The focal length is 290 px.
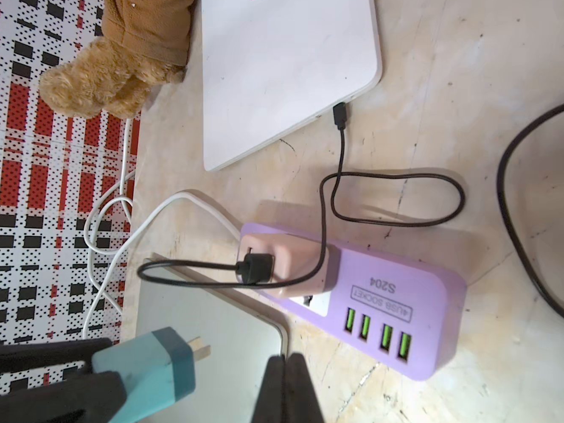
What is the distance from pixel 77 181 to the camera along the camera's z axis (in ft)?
1.708

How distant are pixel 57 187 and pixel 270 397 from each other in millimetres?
582

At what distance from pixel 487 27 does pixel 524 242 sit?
106mm

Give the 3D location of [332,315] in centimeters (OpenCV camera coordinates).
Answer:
(3.0, 5.7, 16.7)

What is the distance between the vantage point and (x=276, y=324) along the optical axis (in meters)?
0.228

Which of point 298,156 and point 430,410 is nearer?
point 430,410

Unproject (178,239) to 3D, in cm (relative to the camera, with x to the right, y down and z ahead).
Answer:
(-13.9, 3.6, 38.2)

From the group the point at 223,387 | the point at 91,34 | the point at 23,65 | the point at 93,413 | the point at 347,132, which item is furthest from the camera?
the point at 91,34

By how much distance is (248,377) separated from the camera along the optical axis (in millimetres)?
243

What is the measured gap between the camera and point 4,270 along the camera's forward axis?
0.453 meters

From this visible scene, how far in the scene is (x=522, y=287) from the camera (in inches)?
5.18

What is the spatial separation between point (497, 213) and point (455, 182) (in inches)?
0.93

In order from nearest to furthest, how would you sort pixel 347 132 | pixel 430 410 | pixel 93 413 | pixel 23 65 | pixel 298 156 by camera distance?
pixel 93 413, pixel 430 410, pixel 347 132, pixel 298 156, pixel 23 65

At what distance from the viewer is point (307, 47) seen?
0.732 ft

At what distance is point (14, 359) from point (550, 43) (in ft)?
0.983

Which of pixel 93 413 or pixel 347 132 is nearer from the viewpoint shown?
pixel 93 413

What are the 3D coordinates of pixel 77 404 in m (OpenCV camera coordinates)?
(-0.087, 0.077, 0.120)

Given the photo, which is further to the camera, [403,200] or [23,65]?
[23,65]

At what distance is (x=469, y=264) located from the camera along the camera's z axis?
0.484 ft

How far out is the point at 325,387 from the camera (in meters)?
0.201

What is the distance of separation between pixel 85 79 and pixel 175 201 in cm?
17.7

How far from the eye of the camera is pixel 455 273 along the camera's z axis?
0.151m

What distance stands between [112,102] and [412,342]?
0.492m
